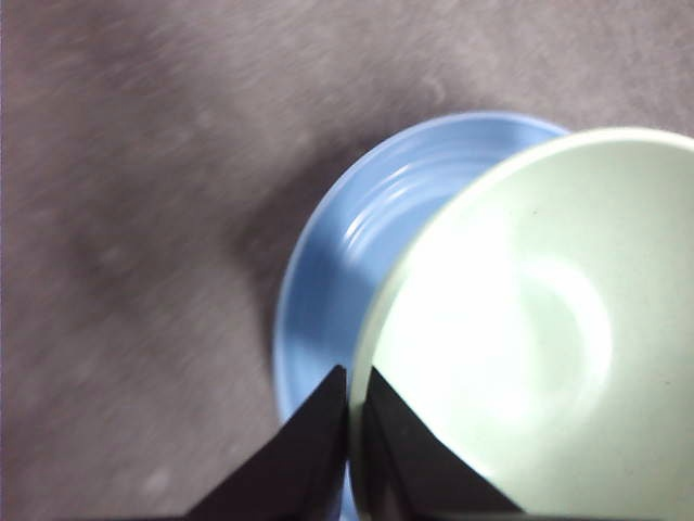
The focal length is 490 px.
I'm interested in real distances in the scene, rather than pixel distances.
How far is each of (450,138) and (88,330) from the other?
170 millimetres

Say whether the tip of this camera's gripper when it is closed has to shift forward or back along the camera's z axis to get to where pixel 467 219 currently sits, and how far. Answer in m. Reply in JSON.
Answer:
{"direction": "forward", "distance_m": 0.020}

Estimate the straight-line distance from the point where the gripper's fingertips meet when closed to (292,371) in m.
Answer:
0.078

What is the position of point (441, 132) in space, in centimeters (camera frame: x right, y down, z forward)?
(3.7, -5.6, 21.3)

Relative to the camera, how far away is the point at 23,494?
0.184 metres

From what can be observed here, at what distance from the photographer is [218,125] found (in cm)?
21.7

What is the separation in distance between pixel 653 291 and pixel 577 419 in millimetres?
49

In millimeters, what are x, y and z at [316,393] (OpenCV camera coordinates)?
(-8, 28, 105)

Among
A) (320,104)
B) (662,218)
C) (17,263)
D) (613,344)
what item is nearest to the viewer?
(662,218)

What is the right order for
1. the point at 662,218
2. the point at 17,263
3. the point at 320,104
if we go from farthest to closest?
the point at 320,104
the point at 17,263
the point at 662,218

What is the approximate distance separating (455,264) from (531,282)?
0.030 meters

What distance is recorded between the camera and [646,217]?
0.479 feet

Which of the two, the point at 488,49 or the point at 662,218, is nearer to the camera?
the point at 662,218

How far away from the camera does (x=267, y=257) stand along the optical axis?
0.215 metres

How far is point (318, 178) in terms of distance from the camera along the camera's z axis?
0.225 meters

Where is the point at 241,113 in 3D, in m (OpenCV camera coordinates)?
(-0.051, -0.066, 0.220)

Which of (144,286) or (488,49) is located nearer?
(144,286)

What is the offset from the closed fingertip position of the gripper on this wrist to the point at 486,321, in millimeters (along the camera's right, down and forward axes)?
(43, -9, 41)

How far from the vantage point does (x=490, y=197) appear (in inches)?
5.42

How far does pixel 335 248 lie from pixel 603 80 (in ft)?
0.591

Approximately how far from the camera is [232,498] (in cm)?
7.0

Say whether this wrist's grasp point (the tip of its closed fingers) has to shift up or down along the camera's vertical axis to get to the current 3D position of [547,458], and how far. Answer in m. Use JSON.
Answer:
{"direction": "down", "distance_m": 0.036}

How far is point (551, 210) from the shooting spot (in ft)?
0.486

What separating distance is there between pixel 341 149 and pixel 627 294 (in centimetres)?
13.3

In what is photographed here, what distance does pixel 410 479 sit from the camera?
7.4 cm

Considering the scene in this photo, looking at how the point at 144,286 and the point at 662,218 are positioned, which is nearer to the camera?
the point at 662,218

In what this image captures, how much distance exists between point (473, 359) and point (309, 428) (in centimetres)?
8.8
